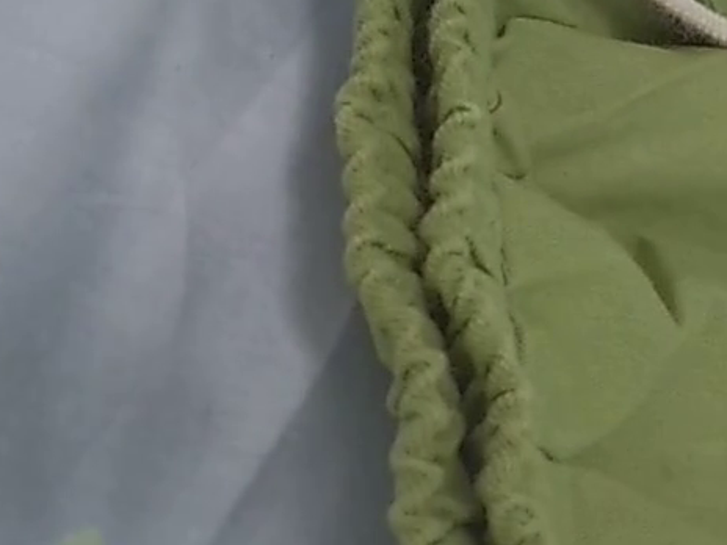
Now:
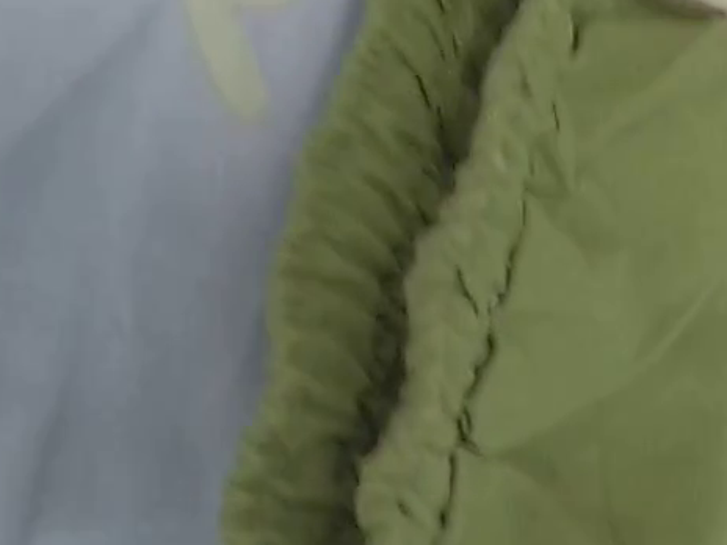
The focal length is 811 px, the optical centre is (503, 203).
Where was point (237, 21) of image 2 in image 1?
out of view
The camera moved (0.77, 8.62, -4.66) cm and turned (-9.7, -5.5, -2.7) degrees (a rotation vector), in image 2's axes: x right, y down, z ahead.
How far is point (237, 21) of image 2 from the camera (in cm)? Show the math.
In image 1: out of view, so can't triangulate
Estimated depth: about 12.5 cm
